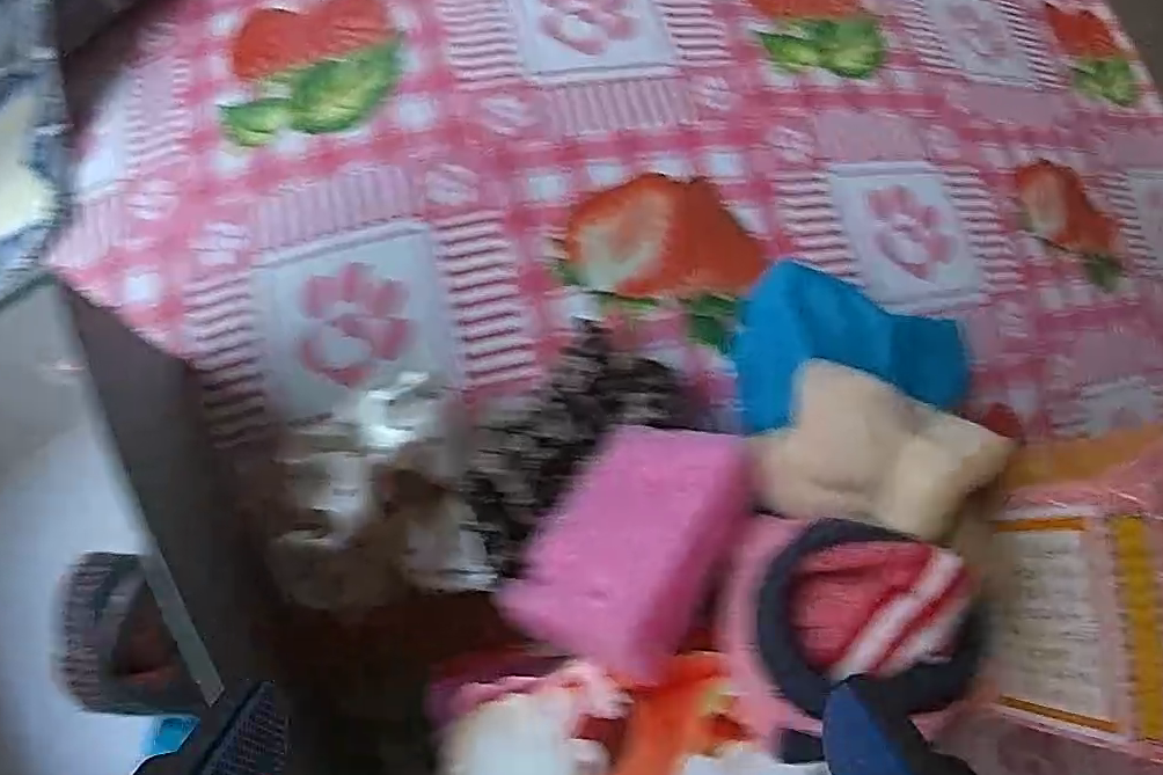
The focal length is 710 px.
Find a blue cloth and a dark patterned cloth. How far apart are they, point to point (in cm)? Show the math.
Blue cloth: pixel (799, 316), depth: about 22.2 cm
Dark patterned cloth: pixel (528, 453), depth: about 22.6 cm
Gap in the image plane: about 10.1 cm
Depth gap = 22.6 - 22.2 = 0.4 cm
Total distance = sqrt(gap in the image plane^2 + depth gap^2) = sqrt(10.1^2 + 0.4^2) = 10.1 cm
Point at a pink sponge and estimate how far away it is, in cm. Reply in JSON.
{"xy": [626, 557], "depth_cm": 17.9}
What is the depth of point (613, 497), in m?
0.20
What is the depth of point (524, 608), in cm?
18.8
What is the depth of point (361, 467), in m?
0.20
